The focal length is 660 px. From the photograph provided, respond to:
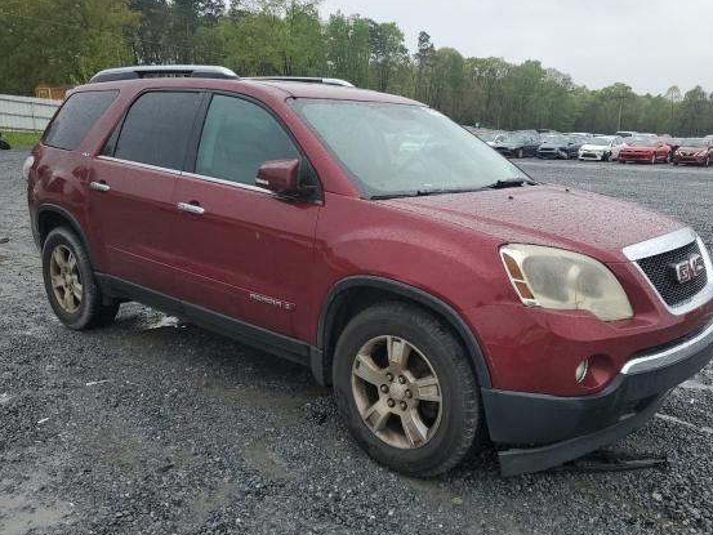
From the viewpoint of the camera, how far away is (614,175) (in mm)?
23808

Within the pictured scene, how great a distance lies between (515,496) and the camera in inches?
117

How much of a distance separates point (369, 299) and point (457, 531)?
1138 mm

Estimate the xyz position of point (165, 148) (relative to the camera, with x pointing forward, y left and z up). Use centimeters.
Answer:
(424, 122, 76)

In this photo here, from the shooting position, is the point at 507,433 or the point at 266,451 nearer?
the point at 507,433

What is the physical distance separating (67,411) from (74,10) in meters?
58.2

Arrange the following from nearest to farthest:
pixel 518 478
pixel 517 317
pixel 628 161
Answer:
pixel 517 317 → pixel 518 478 → pixel 628 161

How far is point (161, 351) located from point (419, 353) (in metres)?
2.52

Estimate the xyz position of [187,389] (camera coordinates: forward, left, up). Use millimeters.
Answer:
(4089, 1052, -764)

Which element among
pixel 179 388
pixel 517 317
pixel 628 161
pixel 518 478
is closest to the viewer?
pixel 517 317

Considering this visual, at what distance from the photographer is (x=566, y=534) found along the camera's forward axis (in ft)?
8.81

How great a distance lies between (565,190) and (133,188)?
275cm

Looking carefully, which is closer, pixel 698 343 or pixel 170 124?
pixel 698 343

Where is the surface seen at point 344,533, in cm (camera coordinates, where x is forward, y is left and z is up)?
(267, 5, -109)

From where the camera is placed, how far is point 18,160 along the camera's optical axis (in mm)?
22946

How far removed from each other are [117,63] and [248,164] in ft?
177

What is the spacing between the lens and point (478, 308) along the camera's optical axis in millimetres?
2699

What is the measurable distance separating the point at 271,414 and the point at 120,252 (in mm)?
1649

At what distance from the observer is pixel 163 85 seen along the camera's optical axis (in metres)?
4.47

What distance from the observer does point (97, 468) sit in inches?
124

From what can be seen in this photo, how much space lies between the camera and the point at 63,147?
16.5 feet

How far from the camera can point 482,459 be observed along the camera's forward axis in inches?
130

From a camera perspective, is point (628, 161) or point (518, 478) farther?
point (628, 161)
